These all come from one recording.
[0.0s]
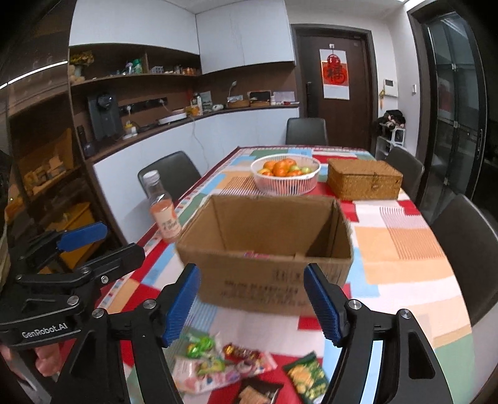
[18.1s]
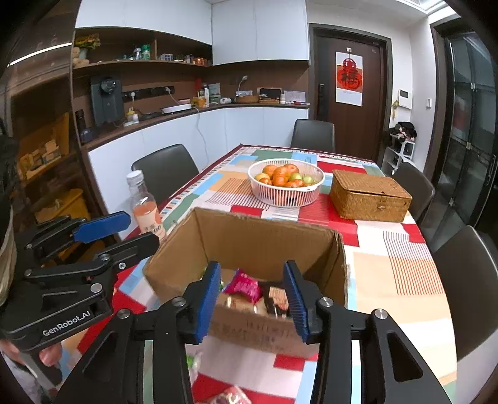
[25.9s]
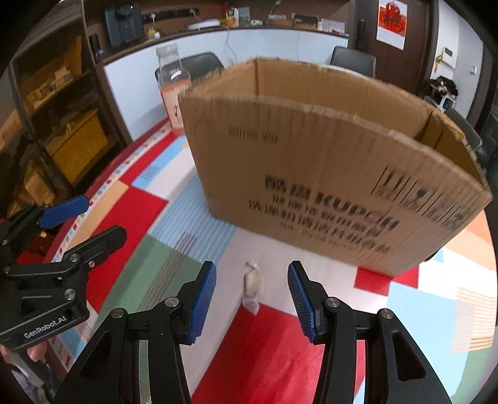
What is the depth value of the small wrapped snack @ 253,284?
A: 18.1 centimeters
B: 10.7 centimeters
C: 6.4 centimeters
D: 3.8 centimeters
A
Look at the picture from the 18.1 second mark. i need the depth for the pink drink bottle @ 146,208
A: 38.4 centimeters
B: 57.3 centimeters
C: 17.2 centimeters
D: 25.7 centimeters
A
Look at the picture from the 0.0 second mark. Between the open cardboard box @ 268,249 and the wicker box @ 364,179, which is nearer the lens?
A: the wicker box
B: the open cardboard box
B
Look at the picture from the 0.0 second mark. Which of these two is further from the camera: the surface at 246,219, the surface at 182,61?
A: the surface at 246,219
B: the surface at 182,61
B
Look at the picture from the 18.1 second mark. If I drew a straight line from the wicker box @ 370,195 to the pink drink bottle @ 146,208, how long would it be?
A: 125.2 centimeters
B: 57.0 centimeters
B
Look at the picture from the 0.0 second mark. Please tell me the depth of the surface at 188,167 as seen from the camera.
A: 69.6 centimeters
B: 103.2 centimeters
B
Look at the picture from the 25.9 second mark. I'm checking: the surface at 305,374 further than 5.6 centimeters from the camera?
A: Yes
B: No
A
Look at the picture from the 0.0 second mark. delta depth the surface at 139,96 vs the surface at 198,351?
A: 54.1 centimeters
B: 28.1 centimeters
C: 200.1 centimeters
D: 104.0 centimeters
D
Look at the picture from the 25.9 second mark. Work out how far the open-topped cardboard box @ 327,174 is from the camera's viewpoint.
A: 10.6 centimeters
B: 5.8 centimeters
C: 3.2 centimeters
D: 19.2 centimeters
A
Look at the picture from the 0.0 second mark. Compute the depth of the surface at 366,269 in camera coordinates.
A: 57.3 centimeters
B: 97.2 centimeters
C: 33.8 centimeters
C
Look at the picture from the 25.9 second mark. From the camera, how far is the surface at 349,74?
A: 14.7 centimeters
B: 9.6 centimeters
A
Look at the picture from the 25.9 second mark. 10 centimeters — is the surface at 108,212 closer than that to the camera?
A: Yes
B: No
B
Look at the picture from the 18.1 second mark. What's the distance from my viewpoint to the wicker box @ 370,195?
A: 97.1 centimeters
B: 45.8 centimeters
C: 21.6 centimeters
B
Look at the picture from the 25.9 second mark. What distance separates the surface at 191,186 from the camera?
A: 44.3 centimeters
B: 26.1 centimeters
B
